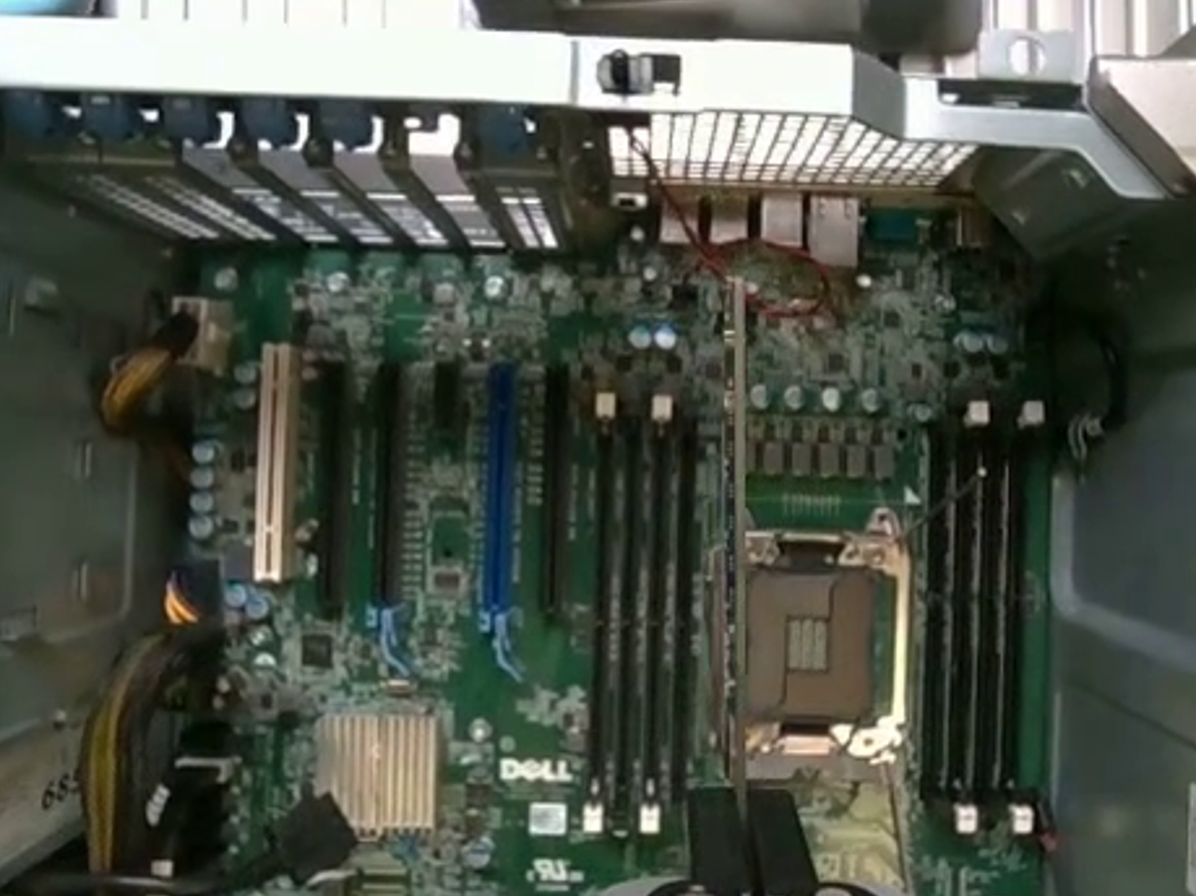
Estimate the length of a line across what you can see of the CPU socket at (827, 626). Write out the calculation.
True size ≈ 8.4 cm
Edges: (825, 763), (829, 536)
Apparent size = √((829 − 825)² + (763 − 536)²) = 227 px
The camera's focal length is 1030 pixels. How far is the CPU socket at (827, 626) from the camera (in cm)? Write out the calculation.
Distance from the camera = focal length × true size ÷ apparent size = 1030 × 8.4 ÷ 227 = 38.1 cm
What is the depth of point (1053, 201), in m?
0.30
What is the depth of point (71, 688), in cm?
31.9
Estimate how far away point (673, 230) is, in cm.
37.2
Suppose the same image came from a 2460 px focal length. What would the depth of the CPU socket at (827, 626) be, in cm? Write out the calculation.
Distance from the camera = focal length × true size ÷ apparent size = 2460 × 8.4 ÷ 227 = 91.0 cm
